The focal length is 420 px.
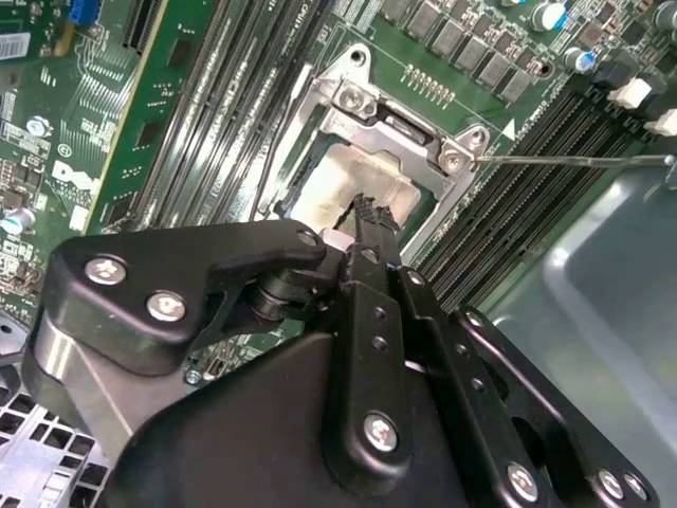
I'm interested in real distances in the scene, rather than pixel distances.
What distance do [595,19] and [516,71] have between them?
0.030m

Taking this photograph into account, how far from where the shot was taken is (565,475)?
0.083 m

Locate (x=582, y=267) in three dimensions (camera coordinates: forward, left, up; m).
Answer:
(0.178, -0.105, -0.006)

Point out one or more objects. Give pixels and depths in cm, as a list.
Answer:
- thin bare metal lever rod (571,159): 16.7 cm

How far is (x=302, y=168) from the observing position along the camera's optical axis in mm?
165

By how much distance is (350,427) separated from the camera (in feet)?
0.199

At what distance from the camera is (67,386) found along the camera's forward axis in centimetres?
7.0

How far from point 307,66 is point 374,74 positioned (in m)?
0.025

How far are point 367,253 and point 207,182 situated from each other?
3.13 inches

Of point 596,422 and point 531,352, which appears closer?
point 596,422

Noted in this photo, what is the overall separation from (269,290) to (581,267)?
0.463 ft

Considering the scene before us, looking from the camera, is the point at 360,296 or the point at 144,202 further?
the point at 144,202

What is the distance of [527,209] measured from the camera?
0.178 meters

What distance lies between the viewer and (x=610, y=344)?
15.0cm

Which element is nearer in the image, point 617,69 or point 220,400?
point 220,400

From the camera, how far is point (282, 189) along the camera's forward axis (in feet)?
0.559

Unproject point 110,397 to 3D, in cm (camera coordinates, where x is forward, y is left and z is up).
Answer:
(6.2, 3.4, -2.2)

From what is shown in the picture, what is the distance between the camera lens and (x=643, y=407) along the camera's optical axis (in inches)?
5.12
